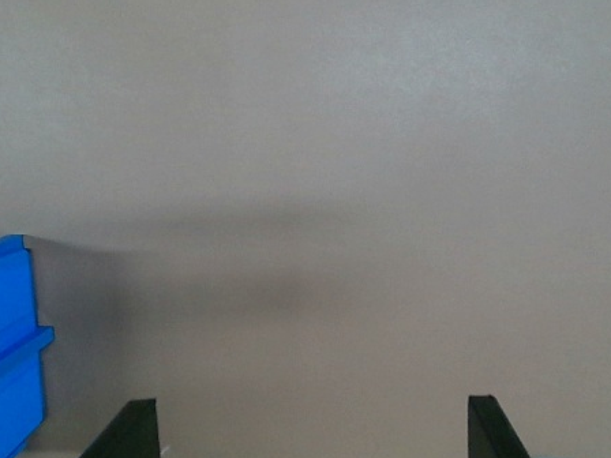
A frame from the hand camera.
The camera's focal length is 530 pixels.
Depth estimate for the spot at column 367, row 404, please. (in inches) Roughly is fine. about 26 inches
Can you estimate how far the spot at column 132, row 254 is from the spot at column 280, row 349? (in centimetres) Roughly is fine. about 21 centimetres
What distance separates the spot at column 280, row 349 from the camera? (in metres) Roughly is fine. about 0.65 metres
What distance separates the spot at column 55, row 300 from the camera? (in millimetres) about 670 millimetres
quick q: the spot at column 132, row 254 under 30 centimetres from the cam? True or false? false
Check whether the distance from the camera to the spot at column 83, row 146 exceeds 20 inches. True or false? true
